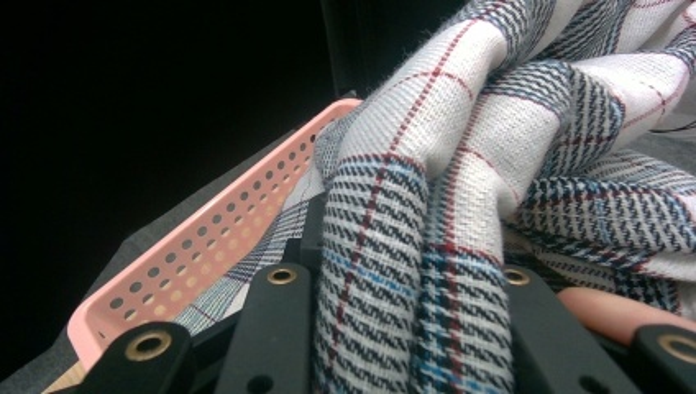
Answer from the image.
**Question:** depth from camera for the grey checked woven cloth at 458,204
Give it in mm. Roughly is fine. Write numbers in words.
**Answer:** sixty-seven millimetres

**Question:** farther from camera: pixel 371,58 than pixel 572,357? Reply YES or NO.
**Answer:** YES

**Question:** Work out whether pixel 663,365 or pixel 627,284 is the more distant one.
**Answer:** pixel 627,284

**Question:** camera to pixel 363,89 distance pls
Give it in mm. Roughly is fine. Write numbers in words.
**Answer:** one thousand four hundred seventeen millimetres

